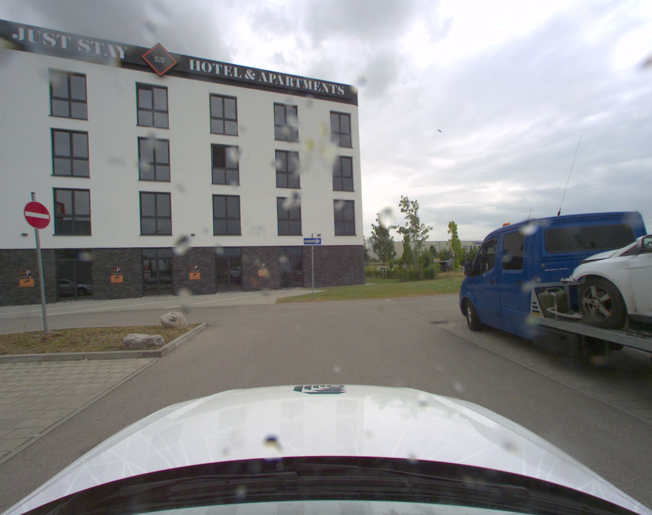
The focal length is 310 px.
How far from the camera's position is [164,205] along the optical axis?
18629 mm

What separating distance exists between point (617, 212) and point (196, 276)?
18.5 meters

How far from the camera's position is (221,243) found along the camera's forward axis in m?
19.4

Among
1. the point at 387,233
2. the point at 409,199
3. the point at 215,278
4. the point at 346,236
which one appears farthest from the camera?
the point at 387,233

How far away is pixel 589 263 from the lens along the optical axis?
4.09m

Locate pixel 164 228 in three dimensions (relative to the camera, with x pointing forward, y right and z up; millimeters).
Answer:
(18582, -9787, 1733)

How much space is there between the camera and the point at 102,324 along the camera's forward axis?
8.91 metres

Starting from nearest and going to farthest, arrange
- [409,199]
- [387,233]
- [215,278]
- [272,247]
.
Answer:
[215,278] < [272,247] < [409,199] < [387,233]

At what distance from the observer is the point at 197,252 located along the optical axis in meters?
18.8

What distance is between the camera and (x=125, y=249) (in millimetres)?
17394

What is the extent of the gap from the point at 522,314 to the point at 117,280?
19.2 m

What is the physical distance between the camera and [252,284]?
19.9m

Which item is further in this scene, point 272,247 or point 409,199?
point 409,199

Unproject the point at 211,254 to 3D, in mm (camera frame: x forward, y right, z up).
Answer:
(19085, -7147, 195)

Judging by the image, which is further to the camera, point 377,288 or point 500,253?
point 377,288

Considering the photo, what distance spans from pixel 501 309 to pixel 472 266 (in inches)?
51.4

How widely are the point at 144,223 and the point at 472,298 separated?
1804 cm

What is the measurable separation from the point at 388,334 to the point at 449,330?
4.89 ft

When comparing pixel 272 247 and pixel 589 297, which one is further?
pixel 272 247

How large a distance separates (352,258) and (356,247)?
0.87 m

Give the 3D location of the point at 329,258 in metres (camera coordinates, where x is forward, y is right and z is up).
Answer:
(22.06, 0.17, -0.06)

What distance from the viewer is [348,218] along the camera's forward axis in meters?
23.3

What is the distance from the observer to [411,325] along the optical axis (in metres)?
7.97
